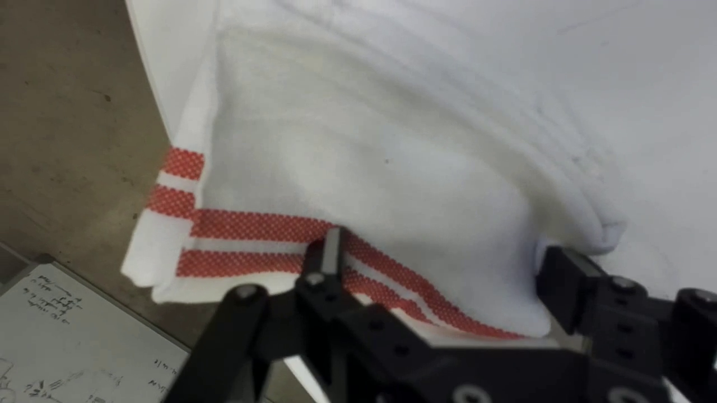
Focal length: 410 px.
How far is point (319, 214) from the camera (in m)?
0.159
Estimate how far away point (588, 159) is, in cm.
15.1
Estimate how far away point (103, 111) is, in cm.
105.0
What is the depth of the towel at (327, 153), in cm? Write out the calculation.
Actual size ≈ 16.1 cm
Edges: (174, 137), (609, 183)
Size in the image = √((609 - 174)² + (183 - 137)²) = 437 px
Depth = focal length · actual size / size in the image = 410 · 16.1 / 437 = 15.1 cm
